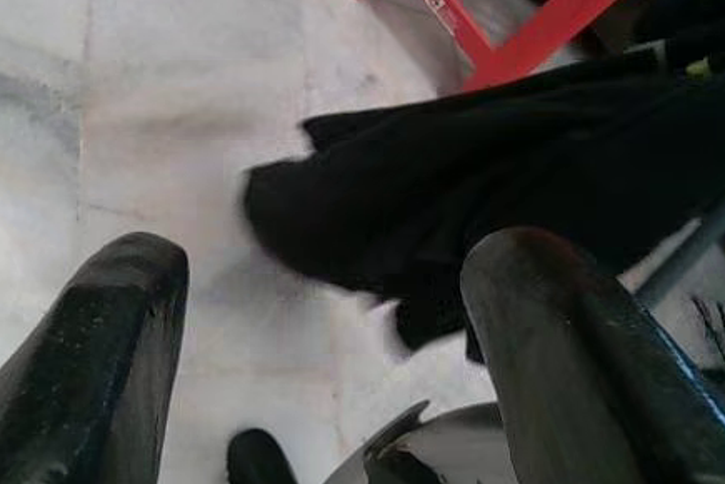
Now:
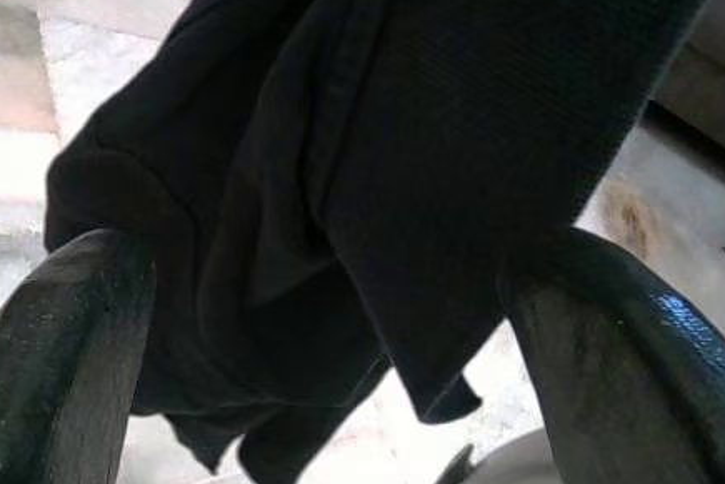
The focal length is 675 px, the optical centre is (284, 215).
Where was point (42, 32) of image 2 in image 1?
out of view
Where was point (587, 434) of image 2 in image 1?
on the gripper
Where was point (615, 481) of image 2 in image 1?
on the gripper
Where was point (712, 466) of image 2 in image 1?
on the gripper
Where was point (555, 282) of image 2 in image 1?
on the gripper
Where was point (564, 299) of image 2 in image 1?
on the gripper
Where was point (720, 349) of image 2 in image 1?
on the gripper
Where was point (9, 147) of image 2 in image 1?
out of view
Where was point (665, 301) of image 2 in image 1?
on the gripper
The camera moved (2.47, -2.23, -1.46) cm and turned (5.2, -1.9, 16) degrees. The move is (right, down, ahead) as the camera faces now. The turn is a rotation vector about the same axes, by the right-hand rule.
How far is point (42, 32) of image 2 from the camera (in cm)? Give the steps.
Same point in image 1: out of view, so can't triangulate
Estimated depth ≈ 100.9 cm
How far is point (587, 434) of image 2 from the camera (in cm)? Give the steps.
Same point in image 1: it moves with the camera, so can't triangulate
Estimated depth ≈ 7.6 cm
